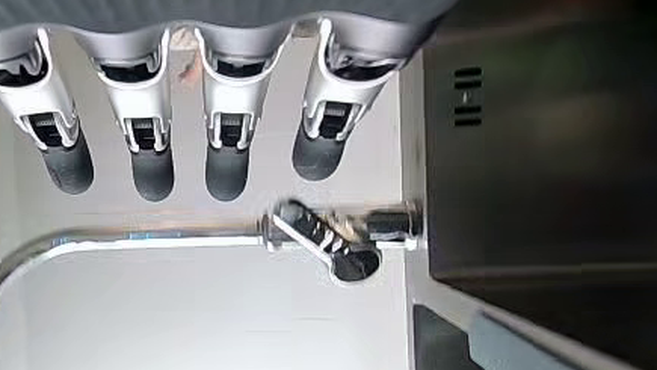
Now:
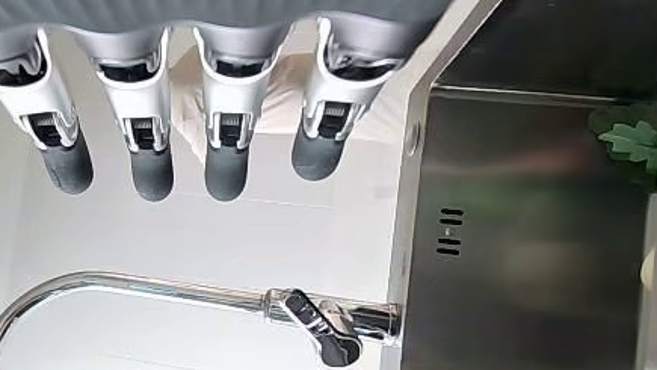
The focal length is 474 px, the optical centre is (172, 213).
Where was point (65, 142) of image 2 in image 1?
on the gripper
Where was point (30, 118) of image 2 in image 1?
on the gripper
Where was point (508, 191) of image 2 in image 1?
[524, 43]
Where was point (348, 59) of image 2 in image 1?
on the gripper
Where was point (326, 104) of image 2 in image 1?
on the gripper
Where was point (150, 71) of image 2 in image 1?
on the gripper
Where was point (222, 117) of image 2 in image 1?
on the gripper
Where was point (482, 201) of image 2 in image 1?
[494, 63]
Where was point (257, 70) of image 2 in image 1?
on the gripper
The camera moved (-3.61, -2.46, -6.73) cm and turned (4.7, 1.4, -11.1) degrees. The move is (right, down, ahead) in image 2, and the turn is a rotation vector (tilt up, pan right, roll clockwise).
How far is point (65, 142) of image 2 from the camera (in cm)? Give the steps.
Match in image 1: it moves with the camera, so can't triangulate
Depth by eye ≈ 15.8 cm
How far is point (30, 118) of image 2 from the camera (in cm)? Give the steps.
Match in image 1: it moves with the camera, so can't triangulate
Depth by eye ≈ 13.8 cm
